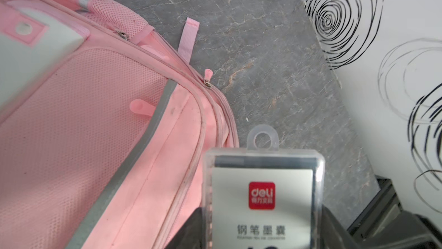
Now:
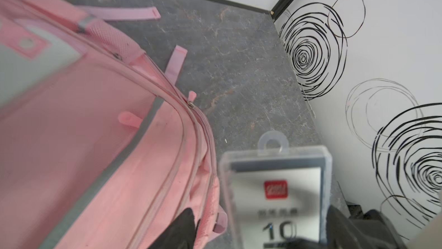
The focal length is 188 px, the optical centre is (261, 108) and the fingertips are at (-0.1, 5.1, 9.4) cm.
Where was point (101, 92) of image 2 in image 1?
[109, 78]
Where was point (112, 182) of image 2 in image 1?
[130, 179]
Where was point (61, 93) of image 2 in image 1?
[66, 83]
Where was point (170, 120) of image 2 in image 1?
[186, 105]
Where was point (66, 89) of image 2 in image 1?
[71, 79]
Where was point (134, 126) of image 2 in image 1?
[147, 115]
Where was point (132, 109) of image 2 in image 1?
[144, 95]
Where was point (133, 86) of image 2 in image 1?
[142, 70]
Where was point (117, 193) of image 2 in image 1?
[137, 190]
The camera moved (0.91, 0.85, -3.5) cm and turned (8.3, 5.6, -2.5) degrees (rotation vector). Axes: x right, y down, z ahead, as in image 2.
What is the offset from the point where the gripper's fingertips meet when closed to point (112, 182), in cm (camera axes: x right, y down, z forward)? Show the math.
Same point in image 1: (130, 179)
Lens distortion: small
With the camera's turn undone = (130, 179) rotated by (-8.3, -5.6, 2.5) degrees = (85, 212)
Parallax in y = 212 - 182 = 30 px
Pixels from centre = 212 - 108 = 104 px
Depth = (focal length · move down - pixels from centre · move ahead) / parallax = (188 · 0.85 - 104 · (-3.5)) / 30 = (159.8 - (-364)) / 30 = 523.8 / 30 = 17.5 cm
Right of the camera ≈ -14.0 cm
Down from the camera ≈ 6.5 cm
Offset = (right, down, depth) - fingertips = (-14.0, 6.5, 17.5) - (-0.1, 5.1, 9.4) = (-13.9, 1.4, 8.1) cm
Between the fingers? no
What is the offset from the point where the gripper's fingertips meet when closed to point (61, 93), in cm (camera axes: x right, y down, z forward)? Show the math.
Same point in image 1: (66, 83)
Lens distortion: small
With the camera's turn undone = (66, 83) rotated by (-8.3, -5.6, 2.5) degrees = (27, 99)
Parallax in x = 27 - 61 = -34 px
Pixels from centre = 27 - 261 = -234 px
Depth = (focal length · move right - pixels from centre · move ahead) / parallax = (188 · 0.91 - (-234) · (-3.5)) / (-34) = (171.08 - 819) / (-34) = -647.92 / (-34) = 19.1 cm
Right of the camera = (x - centre x) · depth / focal length = (61 - 261) · 19.1 / 188 = -20.3 cm
Down from the camera = (y - centre y) · depth / focal length = (93 - 108) · 19.1 / 188 = -1.5 cm
Offset = (right, down, depth) - fingertips = (-20.3, -1.5, 19.1) - (-0.1, 5.1, 9.4) = (-20.2, -6.6, 9.7) cm
Between the fingers? no
